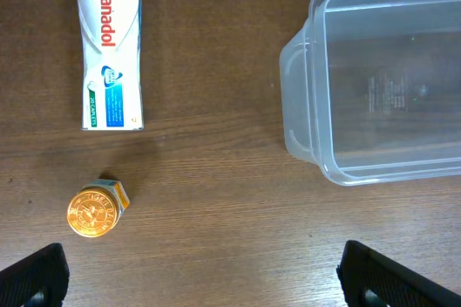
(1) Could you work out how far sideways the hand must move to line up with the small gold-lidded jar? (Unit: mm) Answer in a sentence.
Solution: It's 83 millimeters to the left.
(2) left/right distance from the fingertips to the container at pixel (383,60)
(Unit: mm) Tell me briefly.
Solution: For the container at pixel (383,60): 179 millimeters to the right.
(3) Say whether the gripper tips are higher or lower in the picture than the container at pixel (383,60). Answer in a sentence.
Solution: The gripper tips are lower in the picture.
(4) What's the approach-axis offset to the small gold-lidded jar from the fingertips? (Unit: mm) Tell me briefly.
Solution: Something like 111 millimeters.
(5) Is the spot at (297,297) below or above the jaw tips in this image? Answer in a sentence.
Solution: In the image, the spot at (297,297) is below the jaw tips.
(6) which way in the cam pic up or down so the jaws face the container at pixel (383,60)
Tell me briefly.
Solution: Should be up.
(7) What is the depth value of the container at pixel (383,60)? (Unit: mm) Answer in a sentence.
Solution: It's roughly 285 millimeters from the lens.
